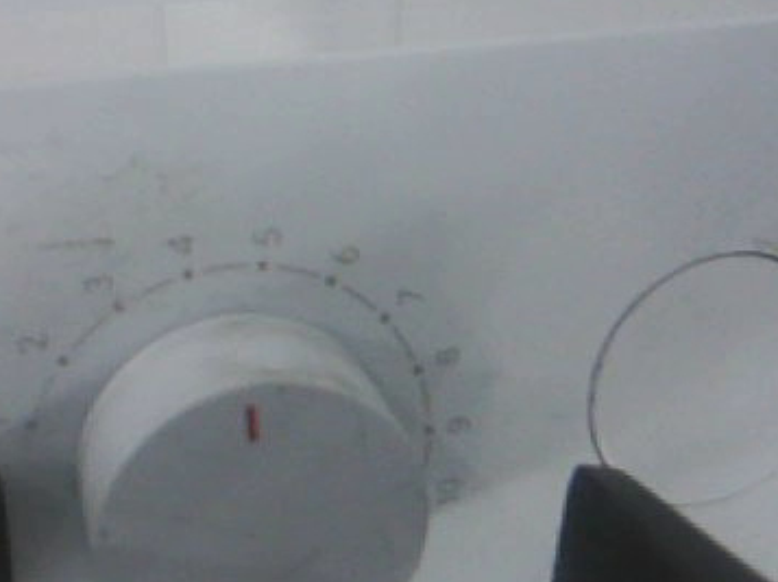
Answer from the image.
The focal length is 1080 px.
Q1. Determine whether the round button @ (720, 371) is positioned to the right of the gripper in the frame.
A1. yep

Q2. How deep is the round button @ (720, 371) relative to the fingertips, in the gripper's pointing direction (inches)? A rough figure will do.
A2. 1

